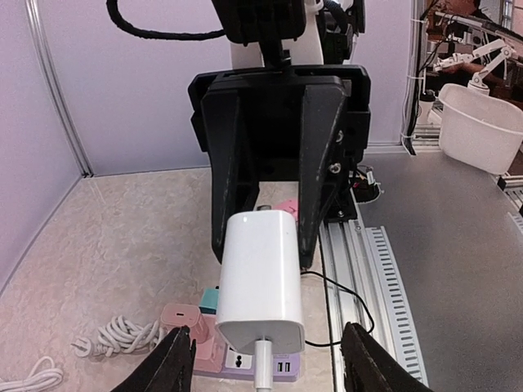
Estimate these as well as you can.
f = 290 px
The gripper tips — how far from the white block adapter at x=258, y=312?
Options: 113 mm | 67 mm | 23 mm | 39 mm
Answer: 23 mm
